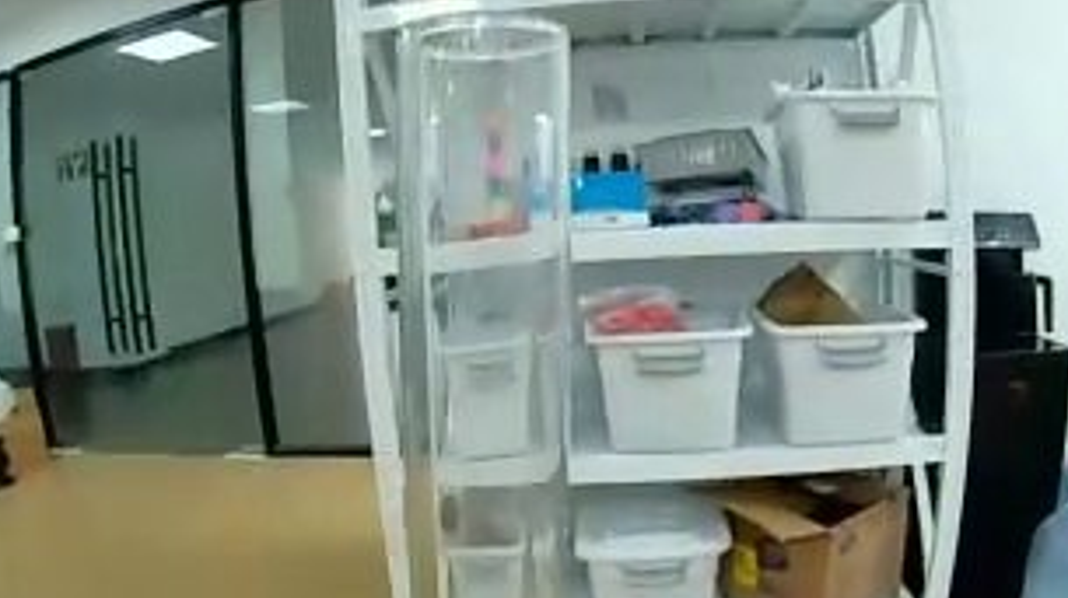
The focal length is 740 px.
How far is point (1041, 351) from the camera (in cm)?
133.9
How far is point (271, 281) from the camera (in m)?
3.390
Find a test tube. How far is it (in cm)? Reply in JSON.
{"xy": [484, 75], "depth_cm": 8.3}
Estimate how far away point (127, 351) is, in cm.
359.5
